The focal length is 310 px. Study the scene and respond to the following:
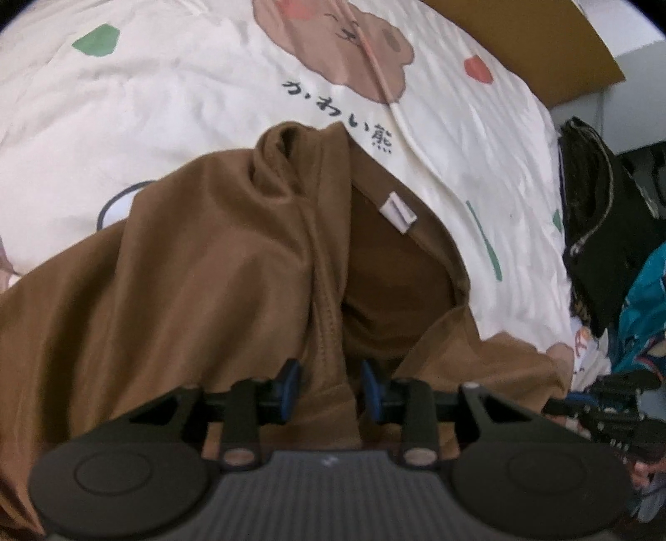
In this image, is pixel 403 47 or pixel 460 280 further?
pixel 403 47

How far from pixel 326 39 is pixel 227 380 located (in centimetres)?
31.6

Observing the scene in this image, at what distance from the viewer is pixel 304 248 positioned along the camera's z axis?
0.152 meters

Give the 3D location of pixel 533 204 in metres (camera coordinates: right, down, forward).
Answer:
(0.278, -0.118, 0.348)

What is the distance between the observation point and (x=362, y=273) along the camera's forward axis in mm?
201

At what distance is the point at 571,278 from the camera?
0.349m

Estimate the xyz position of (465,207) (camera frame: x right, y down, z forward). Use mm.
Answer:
(134, -83, 284)

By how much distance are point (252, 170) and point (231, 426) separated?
130mm

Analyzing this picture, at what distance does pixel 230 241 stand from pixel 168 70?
0.173 metres

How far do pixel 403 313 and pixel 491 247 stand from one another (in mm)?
159

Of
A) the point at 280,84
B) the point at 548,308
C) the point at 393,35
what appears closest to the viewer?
the point at 280,84

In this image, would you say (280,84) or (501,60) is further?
(501,60)

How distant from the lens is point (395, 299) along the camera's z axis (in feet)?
0.689

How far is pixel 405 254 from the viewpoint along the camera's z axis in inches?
8.53

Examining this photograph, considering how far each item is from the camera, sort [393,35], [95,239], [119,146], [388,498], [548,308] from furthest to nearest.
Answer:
1. [548,308]
2. [393,35]
3. [119,146]
4. [95,239]
5. [388,498]

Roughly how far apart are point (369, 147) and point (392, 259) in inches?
4.15

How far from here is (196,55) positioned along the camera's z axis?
0.594ft

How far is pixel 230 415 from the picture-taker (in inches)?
2.96

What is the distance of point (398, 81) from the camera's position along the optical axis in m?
0.269

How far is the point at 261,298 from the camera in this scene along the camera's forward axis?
14.8 cm

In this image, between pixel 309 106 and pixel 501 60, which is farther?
pixel 501 60

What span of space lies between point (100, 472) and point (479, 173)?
1.250 feet

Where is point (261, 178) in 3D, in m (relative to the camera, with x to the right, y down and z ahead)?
(-0.038, -0.058, 0.149)
